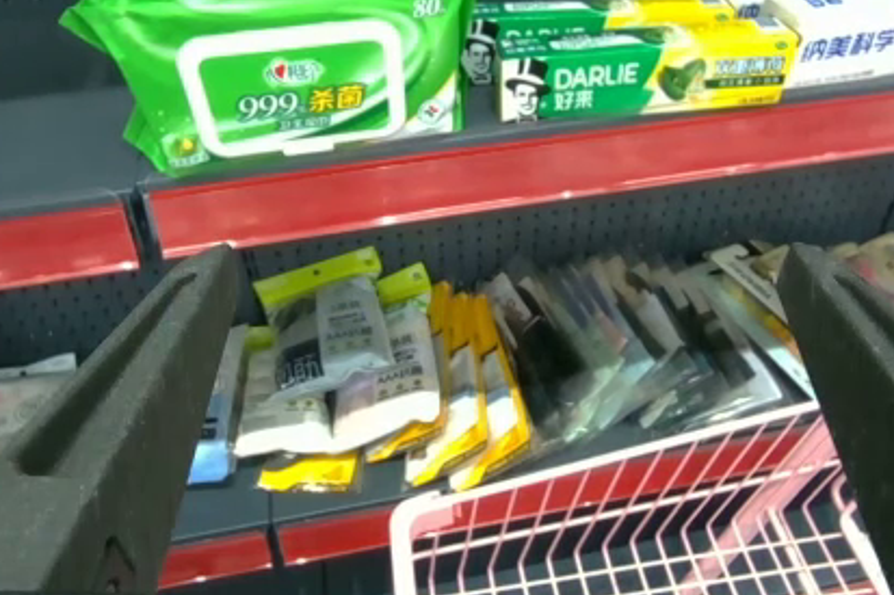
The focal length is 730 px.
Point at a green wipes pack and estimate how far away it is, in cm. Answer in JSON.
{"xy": [286, 55], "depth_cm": 37.7}
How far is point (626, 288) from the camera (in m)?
0.90
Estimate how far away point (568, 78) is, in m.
0.44
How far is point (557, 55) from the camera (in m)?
0.44
